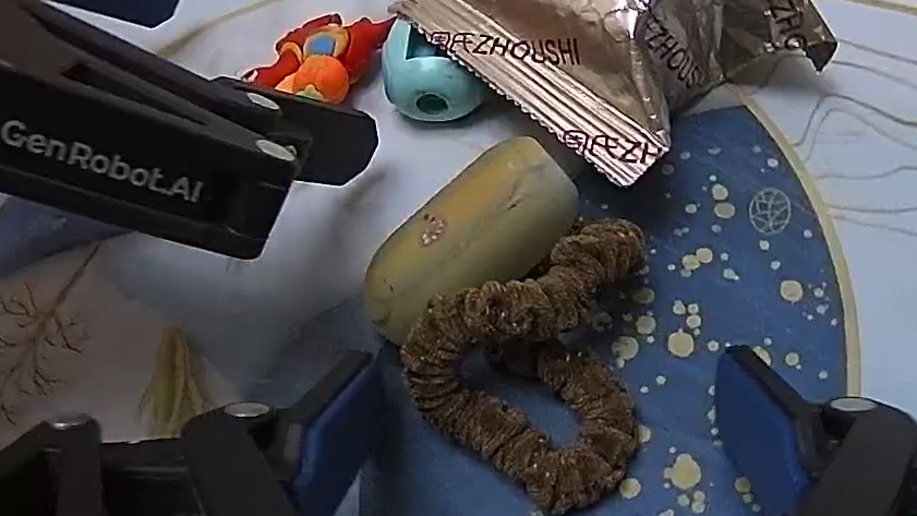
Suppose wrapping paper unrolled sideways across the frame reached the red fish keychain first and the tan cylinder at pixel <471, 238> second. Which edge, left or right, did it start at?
left
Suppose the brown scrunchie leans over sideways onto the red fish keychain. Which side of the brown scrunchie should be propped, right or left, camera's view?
left
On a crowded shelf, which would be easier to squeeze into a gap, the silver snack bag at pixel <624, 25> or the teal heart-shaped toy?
the teal heart-shaped toy
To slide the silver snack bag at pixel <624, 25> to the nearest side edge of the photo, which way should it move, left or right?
right
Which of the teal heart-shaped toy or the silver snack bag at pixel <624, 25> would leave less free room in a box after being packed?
the silver snack bag
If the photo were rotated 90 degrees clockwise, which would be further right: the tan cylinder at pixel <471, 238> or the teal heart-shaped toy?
the teal heart-shaped toy
